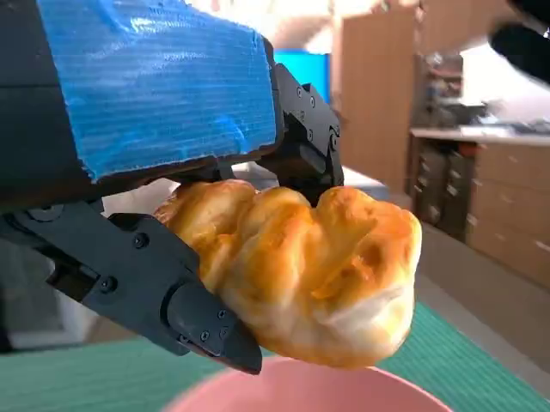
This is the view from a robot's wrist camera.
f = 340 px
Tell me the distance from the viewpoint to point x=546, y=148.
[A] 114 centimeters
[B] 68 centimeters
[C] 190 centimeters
C
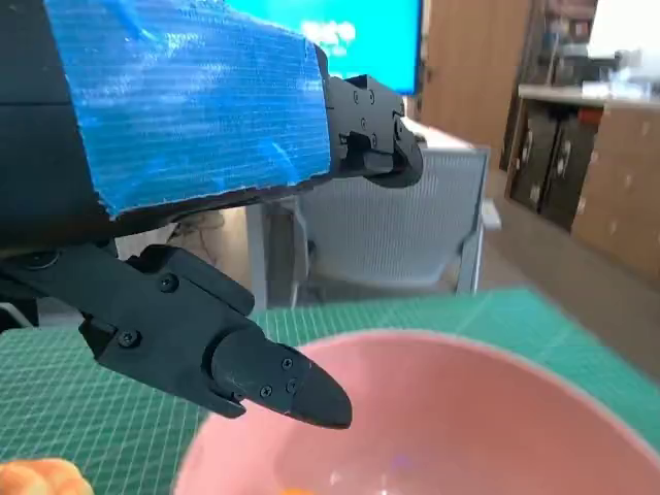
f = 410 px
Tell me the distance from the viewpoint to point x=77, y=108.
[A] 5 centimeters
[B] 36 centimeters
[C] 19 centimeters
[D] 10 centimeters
A
